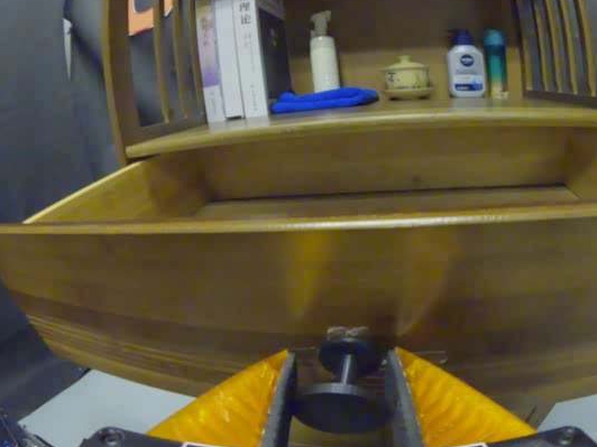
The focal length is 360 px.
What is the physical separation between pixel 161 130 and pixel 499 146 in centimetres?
41.3

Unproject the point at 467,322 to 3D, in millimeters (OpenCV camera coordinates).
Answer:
(71, 50, 138)

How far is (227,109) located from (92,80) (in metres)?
0.80

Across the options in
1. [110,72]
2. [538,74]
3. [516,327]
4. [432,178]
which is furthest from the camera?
[538,74]

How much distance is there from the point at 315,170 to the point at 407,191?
0.11 m

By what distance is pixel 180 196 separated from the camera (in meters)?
0.43

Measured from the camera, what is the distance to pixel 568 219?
0.11 metres

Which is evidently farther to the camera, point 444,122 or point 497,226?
point 444,122

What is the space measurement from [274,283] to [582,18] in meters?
0.46

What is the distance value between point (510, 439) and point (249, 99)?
0.53 meters

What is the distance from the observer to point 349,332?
148 mm

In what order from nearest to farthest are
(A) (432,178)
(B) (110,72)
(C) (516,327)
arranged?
(C) (516,327) → (B) (110,72) → (A) (432,178)

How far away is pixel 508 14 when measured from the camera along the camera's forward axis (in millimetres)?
448

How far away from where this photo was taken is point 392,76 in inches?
19.97

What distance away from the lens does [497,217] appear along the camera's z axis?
0.384 ft

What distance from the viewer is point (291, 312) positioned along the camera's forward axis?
153 mm

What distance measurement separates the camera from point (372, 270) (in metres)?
0.14

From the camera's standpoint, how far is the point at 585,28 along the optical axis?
0.25 m

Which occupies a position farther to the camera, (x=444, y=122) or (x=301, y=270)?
(x=444, y=122)

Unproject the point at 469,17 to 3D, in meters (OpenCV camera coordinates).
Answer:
(0.284, -0.417, 0.478)

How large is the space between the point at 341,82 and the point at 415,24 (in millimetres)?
185

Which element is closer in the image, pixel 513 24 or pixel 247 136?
pixel 247 136

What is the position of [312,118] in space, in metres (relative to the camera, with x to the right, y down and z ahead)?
(0.012, -0.120, 0.346)
